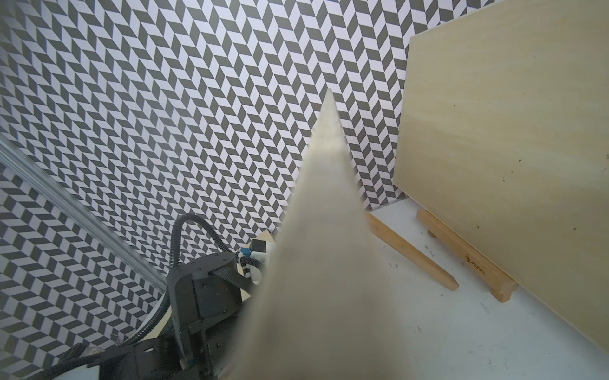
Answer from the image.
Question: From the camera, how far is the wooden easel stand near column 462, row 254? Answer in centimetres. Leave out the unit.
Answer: 37.8

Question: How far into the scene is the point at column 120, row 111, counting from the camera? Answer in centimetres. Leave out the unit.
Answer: 52.0

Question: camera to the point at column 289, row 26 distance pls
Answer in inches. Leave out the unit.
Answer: 16.8

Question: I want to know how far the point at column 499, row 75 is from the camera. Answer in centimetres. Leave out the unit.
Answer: 27.0

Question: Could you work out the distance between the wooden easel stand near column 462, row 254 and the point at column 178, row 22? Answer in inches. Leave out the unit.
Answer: 26.6

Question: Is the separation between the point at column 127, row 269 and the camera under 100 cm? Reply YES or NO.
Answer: YES

